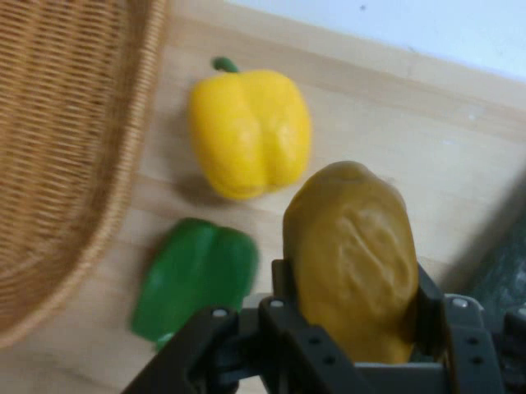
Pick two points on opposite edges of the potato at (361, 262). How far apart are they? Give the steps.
True size ≈ 4.0 cm
Edge pixels: (292, 262), (417, 262)
Size in the image = 417 − 292 = 125 px
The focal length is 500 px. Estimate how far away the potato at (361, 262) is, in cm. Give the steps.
Depth = focal length × true size ÷ size in the image = 500 × 4.0 ÷ 125 = 16.0 cm
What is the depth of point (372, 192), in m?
0.17
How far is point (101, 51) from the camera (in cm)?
34.7
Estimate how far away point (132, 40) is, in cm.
34.4
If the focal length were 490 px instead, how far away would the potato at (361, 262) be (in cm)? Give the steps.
Depth = focal length × true size ÷ size in the image = 490 × 4.0 ÷ 125 = 15.7 cm
